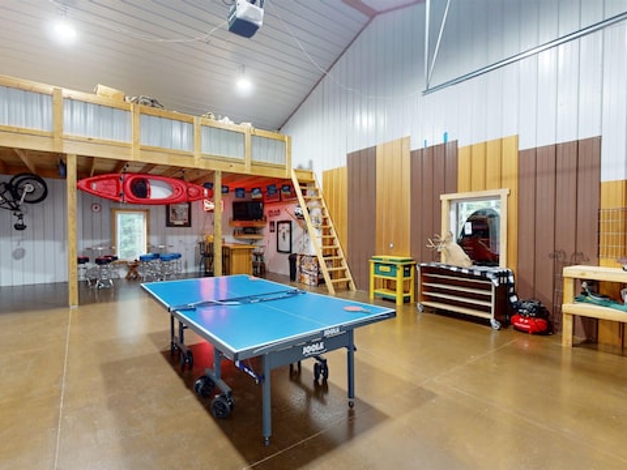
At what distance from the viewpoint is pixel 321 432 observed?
222 centimetres

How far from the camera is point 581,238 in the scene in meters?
4.50

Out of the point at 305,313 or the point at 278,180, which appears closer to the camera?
the point at 305,313

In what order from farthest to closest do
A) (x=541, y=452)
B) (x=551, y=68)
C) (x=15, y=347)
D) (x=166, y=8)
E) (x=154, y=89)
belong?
(x=154, y=89), (x=166, y=8), (x=551, y=68), (x=15, y=347), (x=541, y=452)

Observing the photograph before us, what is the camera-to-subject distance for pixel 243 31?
163 inches

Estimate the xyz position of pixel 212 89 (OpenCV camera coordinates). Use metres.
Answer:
(-2.52, -3.57, 7.82)

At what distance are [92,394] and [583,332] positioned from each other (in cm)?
547

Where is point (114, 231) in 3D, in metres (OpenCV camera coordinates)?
(-5.47, -0.09, 8.42)

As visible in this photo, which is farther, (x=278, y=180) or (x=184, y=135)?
(x=278, y=180)

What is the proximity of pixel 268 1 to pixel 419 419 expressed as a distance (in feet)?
22.7

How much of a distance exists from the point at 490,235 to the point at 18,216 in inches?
386

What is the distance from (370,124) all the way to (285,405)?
232 inches

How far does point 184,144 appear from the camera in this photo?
19.5ft

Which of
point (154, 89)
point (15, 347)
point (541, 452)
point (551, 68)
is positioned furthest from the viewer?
point (154, 89)

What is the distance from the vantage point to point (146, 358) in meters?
3.29

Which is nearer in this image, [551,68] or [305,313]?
[305,313]

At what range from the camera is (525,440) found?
2.28 metres

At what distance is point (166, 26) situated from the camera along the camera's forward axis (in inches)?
235

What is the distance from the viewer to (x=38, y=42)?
5511 mm

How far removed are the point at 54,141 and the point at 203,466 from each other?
5233 millimetres

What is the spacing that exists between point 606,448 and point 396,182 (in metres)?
4.84

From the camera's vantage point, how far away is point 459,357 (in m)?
3.68

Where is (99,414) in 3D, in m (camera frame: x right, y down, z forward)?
(-1.57, 1.32, 2.25)
